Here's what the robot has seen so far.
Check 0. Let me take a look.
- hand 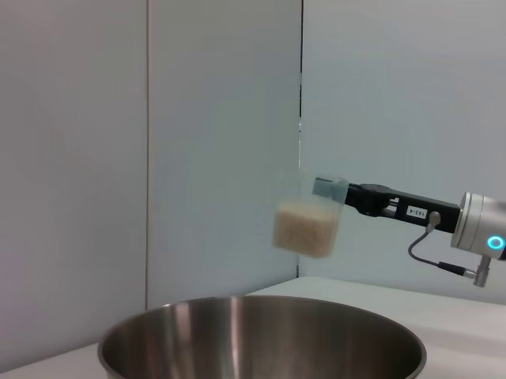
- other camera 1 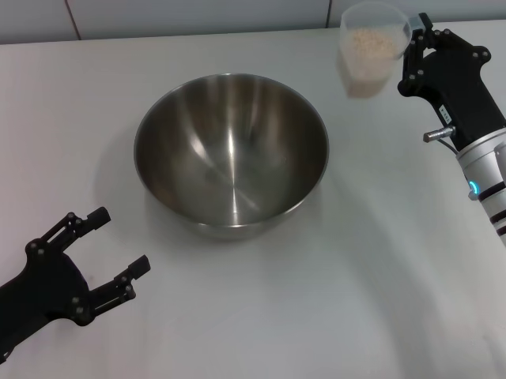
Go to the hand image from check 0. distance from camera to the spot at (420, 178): 81.9 cm.
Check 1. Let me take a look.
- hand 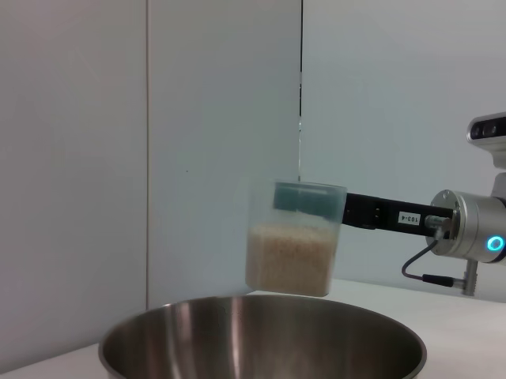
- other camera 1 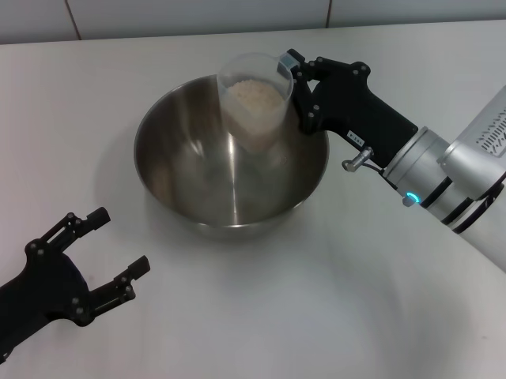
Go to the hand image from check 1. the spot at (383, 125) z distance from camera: 85.5 cm.
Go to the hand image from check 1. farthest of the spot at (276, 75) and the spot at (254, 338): The spot at (276, 75).
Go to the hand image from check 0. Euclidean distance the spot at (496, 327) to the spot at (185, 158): 48.3 cm.
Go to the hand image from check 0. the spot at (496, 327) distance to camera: 64.9 cm.
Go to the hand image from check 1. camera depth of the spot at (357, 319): 39.9 cm.
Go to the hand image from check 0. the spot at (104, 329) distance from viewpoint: 59.2 cm.
